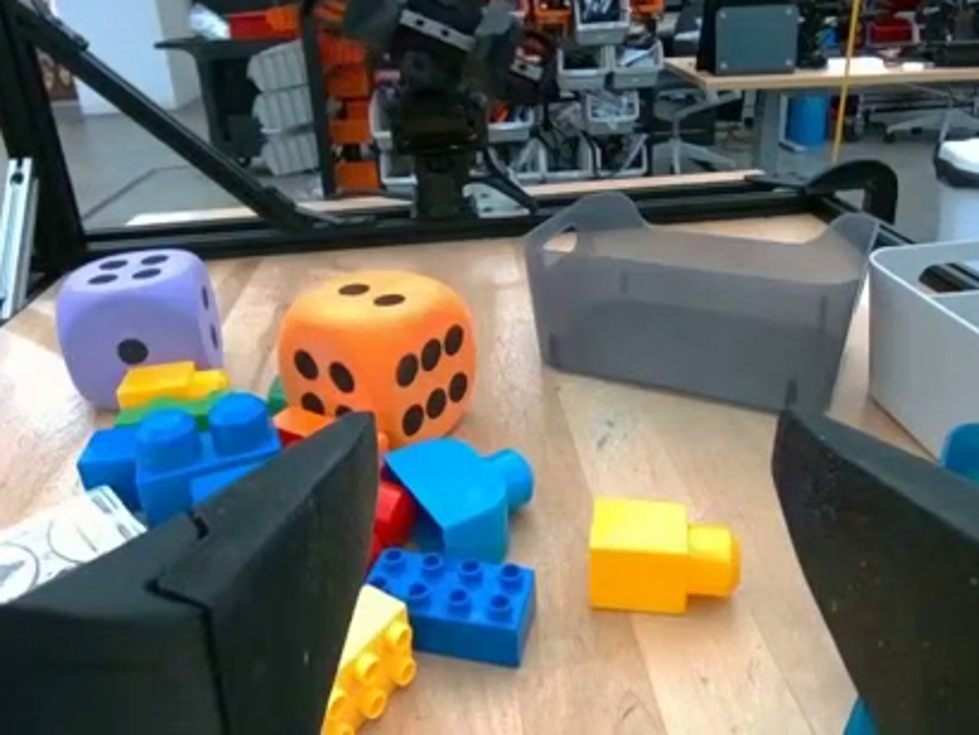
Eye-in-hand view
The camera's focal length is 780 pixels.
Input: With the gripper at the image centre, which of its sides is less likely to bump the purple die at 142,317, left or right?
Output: right
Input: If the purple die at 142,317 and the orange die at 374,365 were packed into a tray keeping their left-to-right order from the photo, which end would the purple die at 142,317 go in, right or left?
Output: left
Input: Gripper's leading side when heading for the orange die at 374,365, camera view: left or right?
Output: left
